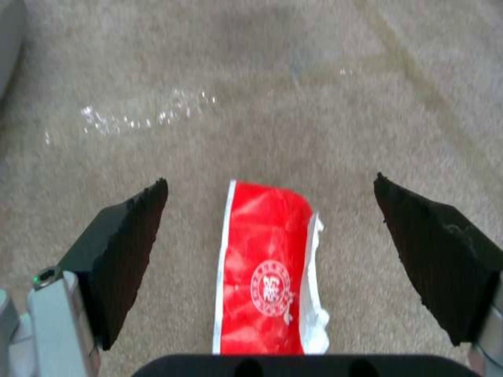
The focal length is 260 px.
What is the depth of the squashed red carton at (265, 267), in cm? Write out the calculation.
Actual span ~ 9.5 cm
Edge pixels: (218, 267), (315, 269)
Span in pixels = sqrt((315 - 218)**2 + (269 - 267)**2) = 97 px
Depth = focal length * actual span / span in pixels = 260 * 9.5 / 97 = 25.5 cm
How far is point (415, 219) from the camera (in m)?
0.097
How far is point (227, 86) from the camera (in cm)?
36.8
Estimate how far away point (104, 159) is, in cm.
29.4
